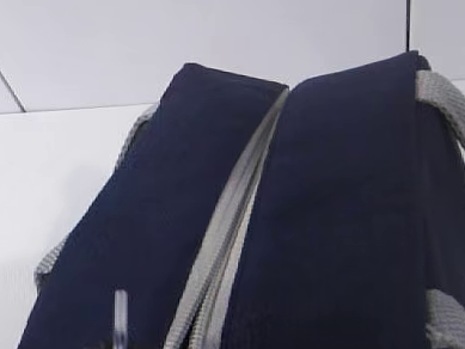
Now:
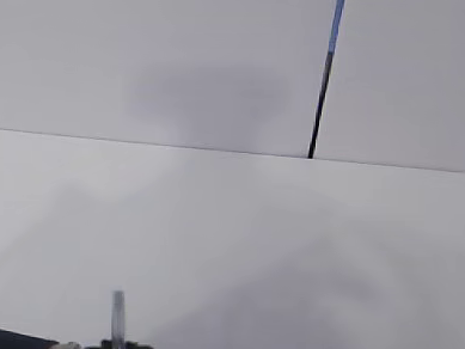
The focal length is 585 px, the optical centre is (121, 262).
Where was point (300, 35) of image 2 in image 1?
out of view
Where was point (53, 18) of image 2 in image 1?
out of view
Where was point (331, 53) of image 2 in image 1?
out of view
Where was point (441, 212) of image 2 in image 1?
out of view
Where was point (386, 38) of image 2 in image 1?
out of view
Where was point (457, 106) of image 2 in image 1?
out of view
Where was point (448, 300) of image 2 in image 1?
out of view
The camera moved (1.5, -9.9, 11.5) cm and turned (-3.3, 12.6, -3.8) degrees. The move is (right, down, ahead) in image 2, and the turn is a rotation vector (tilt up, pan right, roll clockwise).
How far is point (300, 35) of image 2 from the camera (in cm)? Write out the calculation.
Same point in image 1: out of view, so can't triangulate
Depth by eye ~ 33.5 cm
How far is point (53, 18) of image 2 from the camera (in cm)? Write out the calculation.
Same point in image 1: out of view, so can't triangulate
Depth by eye ~ 37.2 cm
